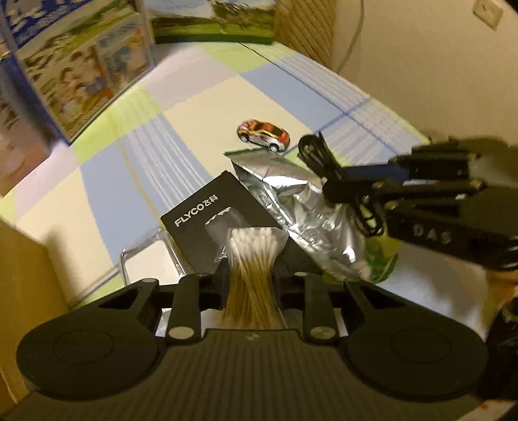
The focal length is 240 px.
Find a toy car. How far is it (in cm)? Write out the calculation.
Pixel: (264, 134)
Edge pixels: (238, 126), (290, 143)
Size in pixels = sqrt((290 - 238)^2 + (143 - 126)^2) = 55 px
Real size ≈ 6.7 cm
Distance = focal length * real size / size in pixels = 240 * 6.7 / 55 = 29.2 cm
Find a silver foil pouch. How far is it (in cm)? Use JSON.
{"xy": [311, 214], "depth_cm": 20.1}
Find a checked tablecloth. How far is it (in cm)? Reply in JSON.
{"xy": [107, 181], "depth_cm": 26.6}
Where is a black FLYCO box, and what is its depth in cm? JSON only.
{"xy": [207, 210], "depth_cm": 20.3}
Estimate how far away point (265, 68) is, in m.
0.38
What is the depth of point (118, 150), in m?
0.29
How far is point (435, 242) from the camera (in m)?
0.10
